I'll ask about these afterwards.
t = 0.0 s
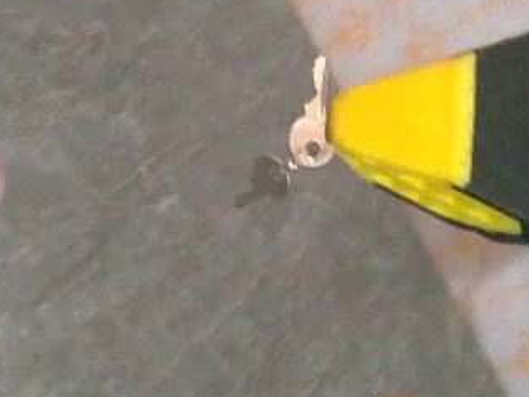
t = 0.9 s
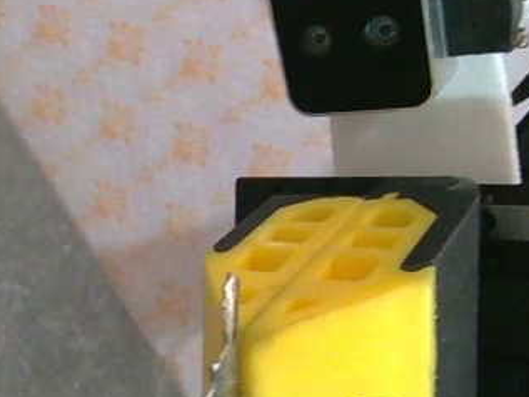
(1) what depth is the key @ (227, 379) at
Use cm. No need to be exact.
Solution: ~11 centimetres
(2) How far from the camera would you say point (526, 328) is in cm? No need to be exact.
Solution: ~17 centimetres
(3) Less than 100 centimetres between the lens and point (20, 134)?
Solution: yes
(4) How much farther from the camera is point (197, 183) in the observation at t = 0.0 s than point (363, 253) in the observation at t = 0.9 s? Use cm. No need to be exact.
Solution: 38 centimetres
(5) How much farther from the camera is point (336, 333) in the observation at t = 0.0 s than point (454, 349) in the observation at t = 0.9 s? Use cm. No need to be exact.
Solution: 42 centimetres
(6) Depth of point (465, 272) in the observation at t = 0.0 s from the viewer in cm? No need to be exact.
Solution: ~76 centimetres
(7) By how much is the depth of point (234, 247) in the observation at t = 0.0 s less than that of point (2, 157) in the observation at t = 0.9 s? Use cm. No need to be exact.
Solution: 17 centimetres
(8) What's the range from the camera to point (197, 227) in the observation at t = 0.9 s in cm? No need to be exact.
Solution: ~76 centimetres
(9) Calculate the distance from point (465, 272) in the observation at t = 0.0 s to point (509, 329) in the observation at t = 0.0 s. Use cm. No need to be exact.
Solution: ~8 centimetres
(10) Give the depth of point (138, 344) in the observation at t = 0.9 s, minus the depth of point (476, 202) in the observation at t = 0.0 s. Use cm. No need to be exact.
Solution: 54 centimetres
